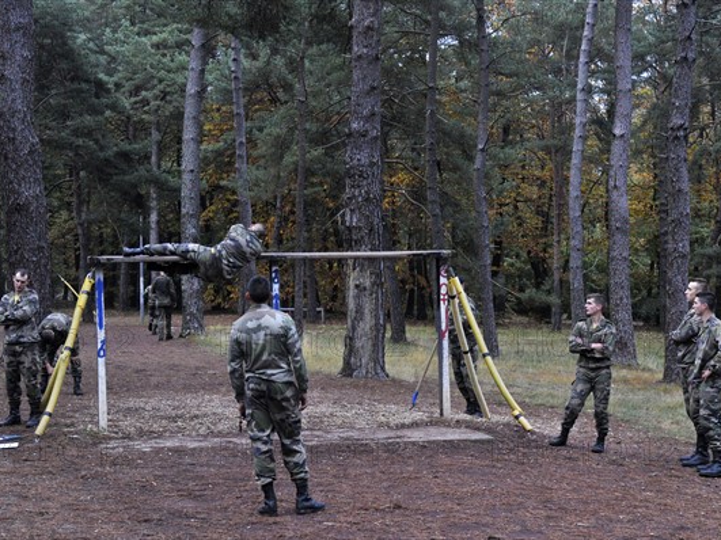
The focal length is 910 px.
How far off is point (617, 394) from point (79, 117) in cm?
2151

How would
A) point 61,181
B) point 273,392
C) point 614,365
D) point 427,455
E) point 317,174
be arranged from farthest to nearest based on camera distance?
point 61,181 > point 317,174 > point 614,365 > point 427,455 > point 273,392

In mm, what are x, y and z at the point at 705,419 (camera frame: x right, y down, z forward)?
(3579, 1557, 9506)

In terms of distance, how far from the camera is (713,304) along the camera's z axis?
957 centimetres

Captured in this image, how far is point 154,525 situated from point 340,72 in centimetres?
2147

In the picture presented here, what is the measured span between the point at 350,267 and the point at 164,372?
15.8ft

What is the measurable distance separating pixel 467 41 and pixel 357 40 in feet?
31.8

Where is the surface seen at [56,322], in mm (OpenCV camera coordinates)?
(-4259, 732, 12755)

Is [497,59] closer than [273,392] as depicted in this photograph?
No

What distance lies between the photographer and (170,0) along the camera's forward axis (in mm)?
17720

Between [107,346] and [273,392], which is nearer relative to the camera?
[273,392]

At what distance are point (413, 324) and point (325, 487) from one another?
3516cm

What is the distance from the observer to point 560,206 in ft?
140

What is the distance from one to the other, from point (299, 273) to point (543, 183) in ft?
92.2

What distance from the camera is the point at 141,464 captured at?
9.22 m

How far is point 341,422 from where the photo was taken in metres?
12.0

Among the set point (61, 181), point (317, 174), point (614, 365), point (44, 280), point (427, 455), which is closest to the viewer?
point (427, 455)

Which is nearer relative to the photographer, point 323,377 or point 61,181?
point 323,377

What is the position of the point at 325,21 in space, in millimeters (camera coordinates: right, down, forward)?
(-749, -5282, 19354)

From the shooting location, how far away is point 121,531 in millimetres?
6654

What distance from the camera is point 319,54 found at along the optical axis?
2694 centimetres

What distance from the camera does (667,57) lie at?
3079 cm

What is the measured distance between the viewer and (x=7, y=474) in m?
8.69
